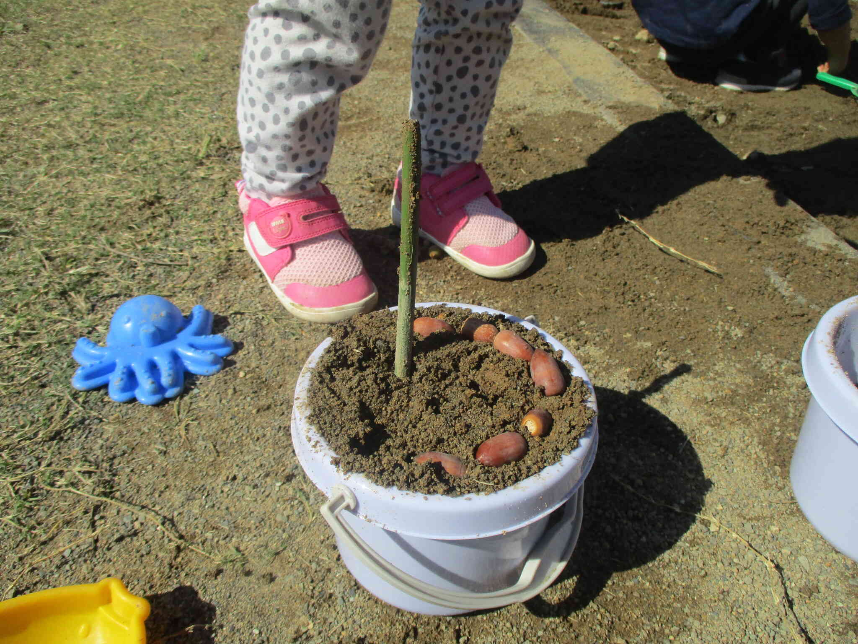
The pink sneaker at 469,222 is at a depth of 74.0 cm.
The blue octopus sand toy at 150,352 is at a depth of 63.0 cm.
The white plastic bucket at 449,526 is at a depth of 44.9 cm.
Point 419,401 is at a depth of 50.3 cm.
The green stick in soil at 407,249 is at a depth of 47.0 cm.
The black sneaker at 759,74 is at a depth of 114.3 cm.
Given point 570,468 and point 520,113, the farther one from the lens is point 520,113.
